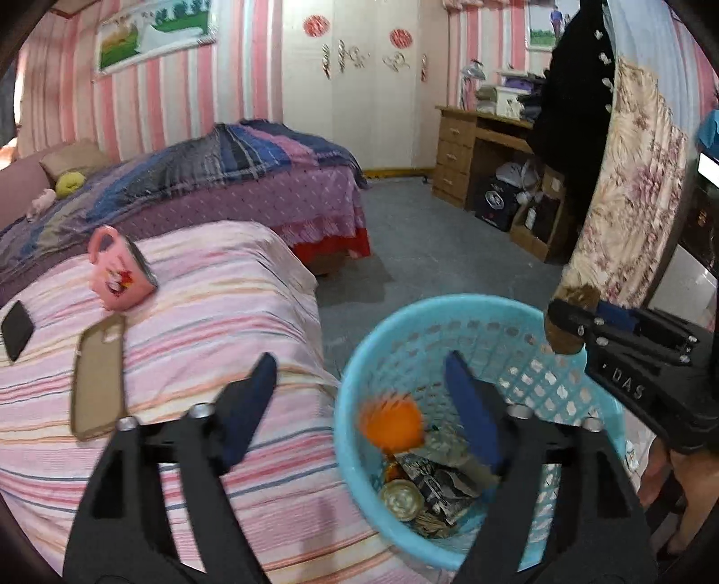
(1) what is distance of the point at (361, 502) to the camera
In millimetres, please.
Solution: 117 millimetres
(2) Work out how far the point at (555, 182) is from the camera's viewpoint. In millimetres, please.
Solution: 1125 millimetres
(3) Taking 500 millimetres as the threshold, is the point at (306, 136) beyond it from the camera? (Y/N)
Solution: Y
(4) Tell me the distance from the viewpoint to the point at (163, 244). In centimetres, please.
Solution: 34.2 centimetres
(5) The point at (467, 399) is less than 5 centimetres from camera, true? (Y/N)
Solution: N
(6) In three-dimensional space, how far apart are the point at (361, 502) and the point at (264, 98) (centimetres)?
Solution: 289.9 centimetres
